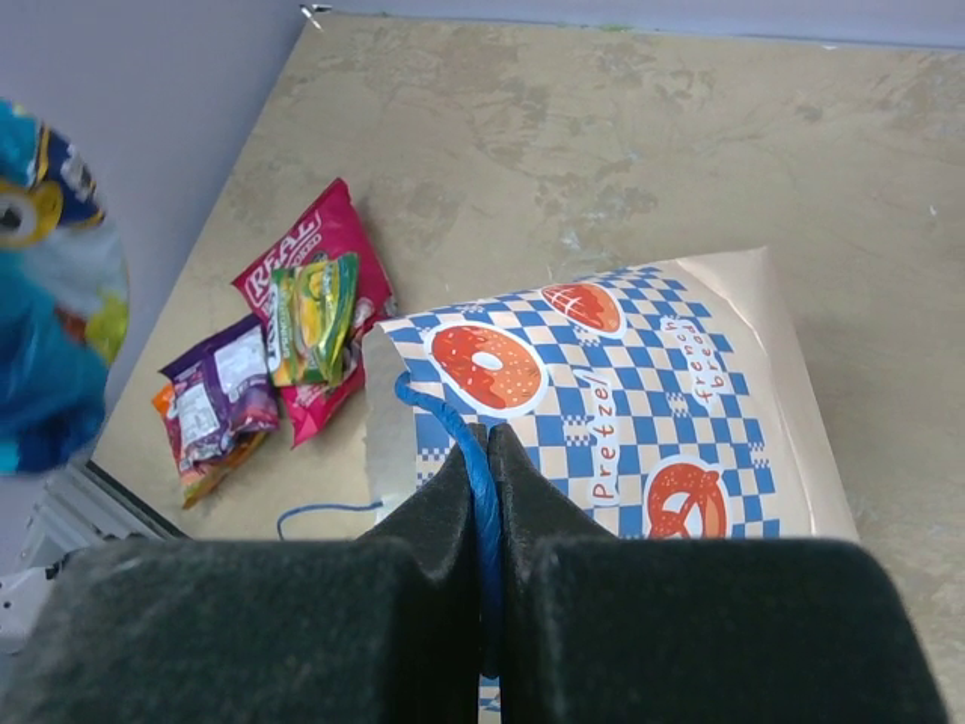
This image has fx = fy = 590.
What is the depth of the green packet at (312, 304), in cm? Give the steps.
Physical span: about 12.4 cm
Opposite edges: (307, 382), (315, 262)
Apparent span = sqrt((315 - 307)^2 + (382 - 262)^2) = 120 px
Distance from the camera = focal length * physical span / apparent span = 590 * 12.4 / 120 = 61.0 cm
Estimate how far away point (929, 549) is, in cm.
41.1
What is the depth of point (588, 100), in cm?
62.3
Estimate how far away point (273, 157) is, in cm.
80.4
